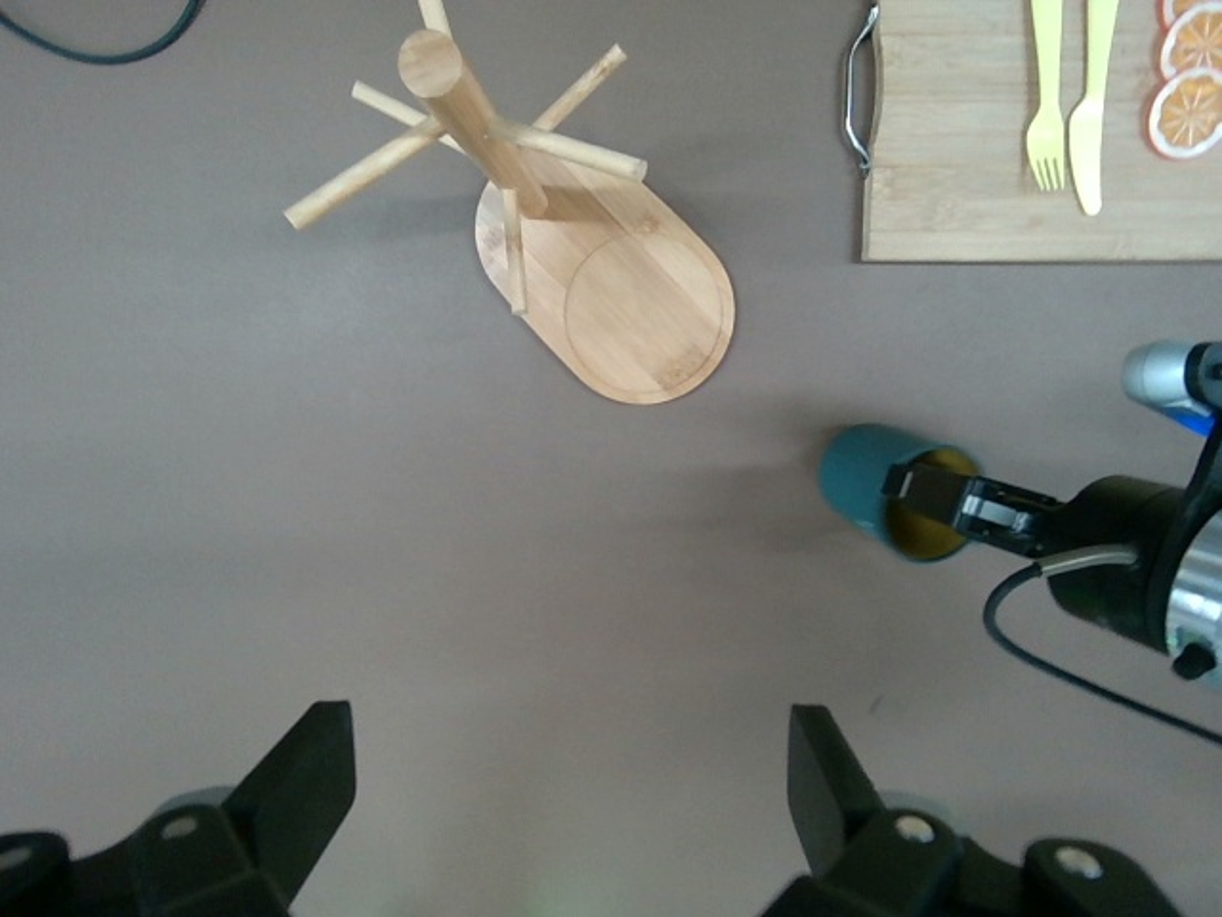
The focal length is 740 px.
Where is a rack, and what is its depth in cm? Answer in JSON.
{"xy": [613, 287], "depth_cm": 55.9}
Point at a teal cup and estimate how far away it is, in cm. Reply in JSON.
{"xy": [863, 476], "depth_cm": 49.1}
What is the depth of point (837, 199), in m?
0.55
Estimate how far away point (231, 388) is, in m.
0.59
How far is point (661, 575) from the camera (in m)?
0.60
